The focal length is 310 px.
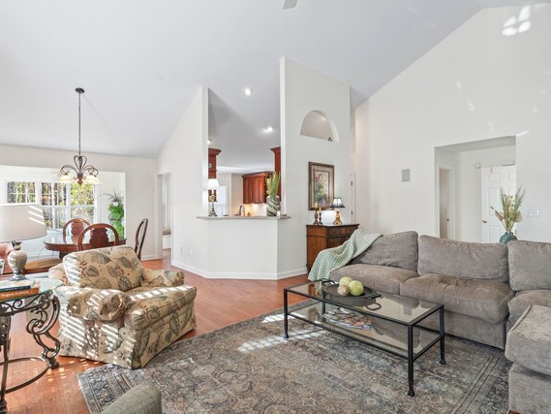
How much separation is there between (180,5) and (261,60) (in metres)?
1.51

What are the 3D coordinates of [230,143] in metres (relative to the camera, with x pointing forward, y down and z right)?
(7.23, -1.47, -1.03)

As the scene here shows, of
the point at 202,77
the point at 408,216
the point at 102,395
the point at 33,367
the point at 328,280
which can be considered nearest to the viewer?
the point at 102,395

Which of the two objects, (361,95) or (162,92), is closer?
(162,92)

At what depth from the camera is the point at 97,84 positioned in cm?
464

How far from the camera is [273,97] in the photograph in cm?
575

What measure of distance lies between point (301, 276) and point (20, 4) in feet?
16.3

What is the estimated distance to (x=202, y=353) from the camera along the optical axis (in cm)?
253

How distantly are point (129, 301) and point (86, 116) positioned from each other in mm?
4153

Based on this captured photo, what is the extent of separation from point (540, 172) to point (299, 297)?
4.01 metres

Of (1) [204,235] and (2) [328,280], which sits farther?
(1) [204,235]

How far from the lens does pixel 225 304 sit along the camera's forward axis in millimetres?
3735

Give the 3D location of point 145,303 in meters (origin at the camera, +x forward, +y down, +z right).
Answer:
(2.41, 0.75, -1.00)

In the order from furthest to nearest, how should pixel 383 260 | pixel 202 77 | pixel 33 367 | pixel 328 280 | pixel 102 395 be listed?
1. pixel 202 77
2. pixel 383 260
3. pixel 328 280
4. pixel 33 367
5. pixel 102 395

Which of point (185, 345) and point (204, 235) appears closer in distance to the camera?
point (185, 345)

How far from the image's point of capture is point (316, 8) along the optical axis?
13.7 ft

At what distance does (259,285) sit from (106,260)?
228 centimetres

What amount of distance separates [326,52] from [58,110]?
438cm

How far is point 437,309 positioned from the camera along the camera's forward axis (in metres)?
2.33

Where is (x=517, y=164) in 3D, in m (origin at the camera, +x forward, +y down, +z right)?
(4.82, -0.65, 3.72)

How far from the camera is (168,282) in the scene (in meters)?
3.04

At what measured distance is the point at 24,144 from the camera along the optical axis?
219 inches

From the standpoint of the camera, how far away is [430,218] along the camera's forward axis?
18.7ft
